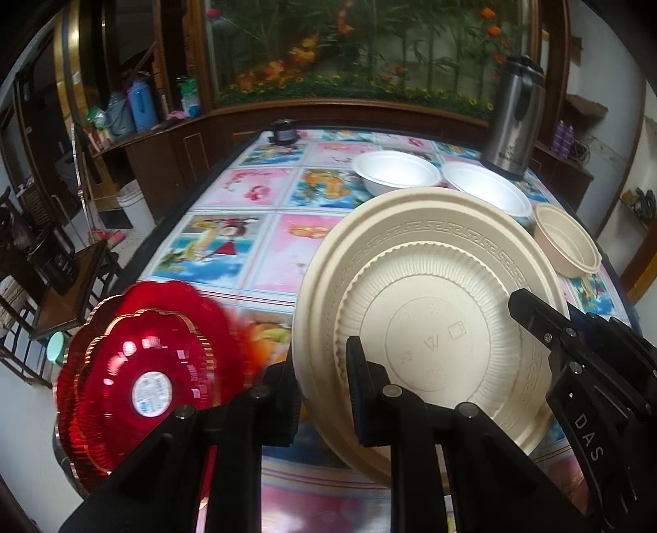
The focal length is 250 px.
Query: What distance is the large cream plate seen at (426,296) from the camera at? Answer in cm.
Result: 14.4 centimetres
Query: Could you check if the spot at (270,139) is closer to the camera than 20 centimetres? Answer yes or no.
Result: no
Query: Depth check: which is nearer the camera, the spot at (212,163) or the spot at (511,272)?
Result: the spot at (511,272)
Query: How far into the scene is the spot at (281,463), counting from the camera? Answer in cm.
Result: 13.8 centimetres
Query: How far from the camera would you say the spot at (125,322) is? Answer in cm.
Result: 18.1 centimetres
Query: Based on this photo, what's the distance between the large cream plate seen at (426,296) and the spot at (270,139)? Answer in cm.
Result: 53.1 centimetres
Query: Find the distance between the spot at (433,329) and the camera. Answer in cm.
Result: 13.6 centimetres
